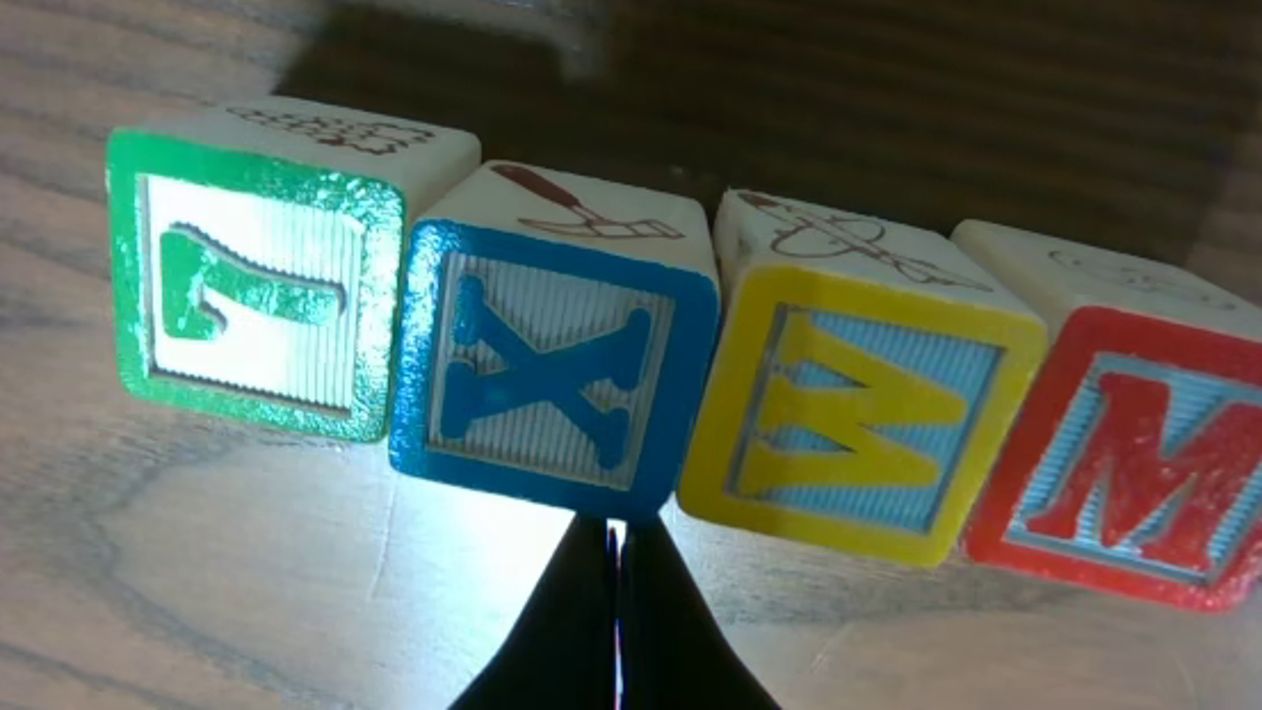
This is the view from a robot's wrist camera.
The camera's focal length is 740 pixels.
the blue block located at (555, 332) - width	3 centimetres
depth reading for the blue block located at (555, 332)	7 centimetres
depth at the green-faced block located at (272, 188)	7 centimetres
